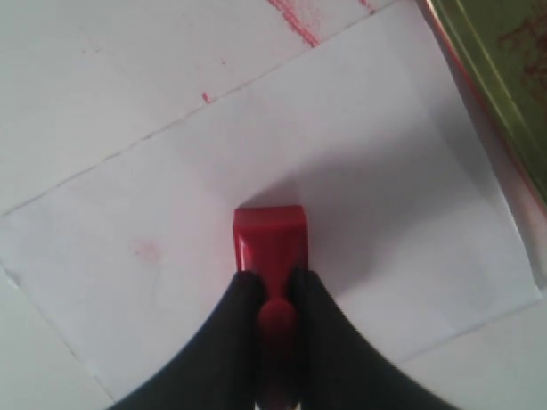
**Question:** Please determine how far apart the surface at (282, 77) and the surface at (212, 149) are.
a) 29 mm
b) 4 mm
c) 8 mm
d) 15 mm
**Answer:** a)

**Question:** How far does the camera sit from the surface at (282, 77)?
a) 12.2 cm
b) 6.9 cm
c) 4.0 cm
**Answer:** a)

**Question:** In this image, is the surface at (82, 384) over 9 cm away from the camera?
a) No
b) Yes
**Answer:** b)

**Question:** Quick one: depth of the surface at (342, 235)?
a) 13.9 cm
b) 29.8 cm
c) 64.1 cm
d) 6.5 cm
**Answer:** a)

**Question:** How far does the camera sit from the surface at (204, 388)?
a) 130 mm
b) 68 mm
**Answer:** b)

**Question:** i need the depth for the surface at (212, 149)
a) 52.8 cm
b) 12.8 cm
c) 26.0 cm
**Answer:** b)

